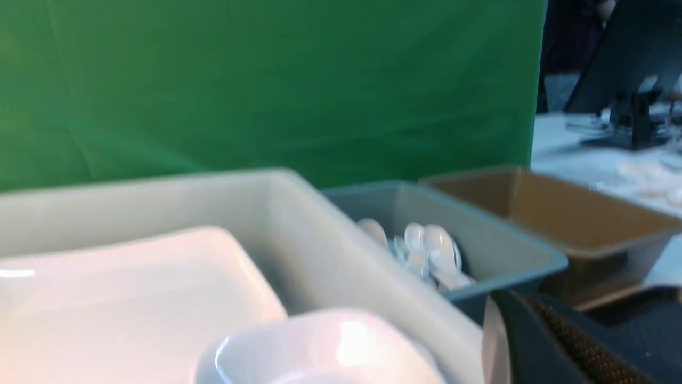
[request] depth of pixel <302, 98> relative to pixel <381, 309>, how much more
Measure in m. No need to be exact.
[reply] 0.29
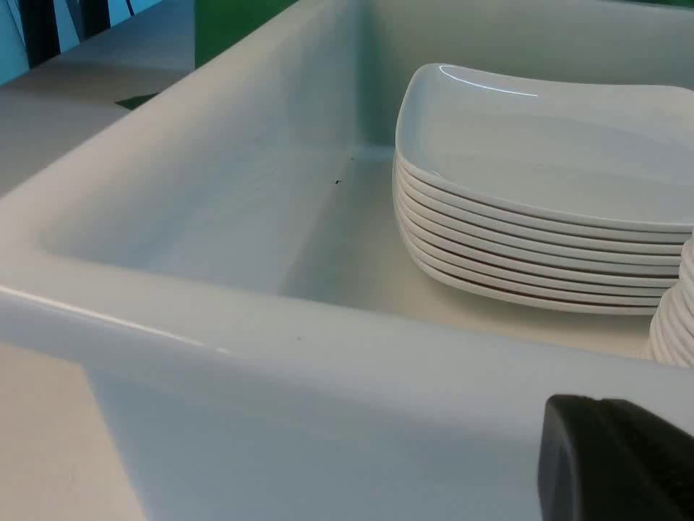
[request] depth of pixel <32, 35> relative to pixel <304, 339>, how much more
Measure in m. No need to be exact.
[reply] 0.70
